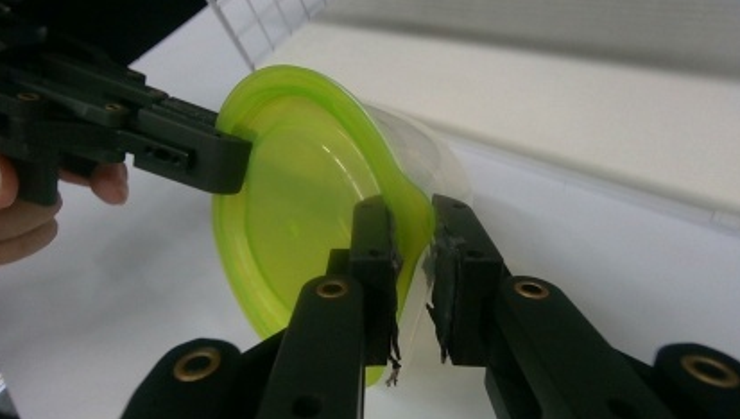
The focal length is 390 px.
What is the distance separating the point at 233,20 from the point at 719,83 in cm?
44.5

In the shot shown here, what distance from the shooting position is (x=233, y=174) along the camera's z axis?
143 mm

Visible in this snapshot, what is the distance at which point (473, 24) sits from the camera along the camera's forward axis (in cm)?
28.9

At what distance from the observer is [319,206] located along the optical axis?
13.7 centimetres

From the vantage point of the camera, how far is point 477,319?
0.077 m

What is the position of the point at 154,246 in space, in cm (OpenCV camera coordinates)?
(-14.8, 2.5, 26.7)

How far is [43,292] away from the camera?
0.272 meters

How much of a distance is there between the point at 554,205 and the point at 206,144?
0.551ft

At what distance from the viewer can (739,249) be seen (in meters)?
0.166

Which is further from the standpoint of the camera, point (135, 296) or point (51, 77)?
point (135, 296)

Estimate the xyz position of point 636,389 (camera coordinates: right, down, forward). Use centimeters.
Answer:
(3.3, 2.2, 4.8)

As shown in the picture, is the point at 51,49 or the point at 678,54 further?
the point at 678,54

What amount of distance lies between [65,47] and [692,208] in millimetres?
289

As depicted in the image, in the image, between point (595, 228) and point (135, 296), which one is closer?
point (595, 228)

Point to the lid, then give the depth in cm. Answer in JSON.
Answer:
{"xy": [298, 196], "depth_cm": 14.3}

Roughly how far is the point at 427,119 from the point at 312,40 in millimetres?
159

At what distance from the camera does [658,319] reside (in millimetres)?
159

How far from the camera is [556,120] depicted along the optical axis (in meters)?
0.216
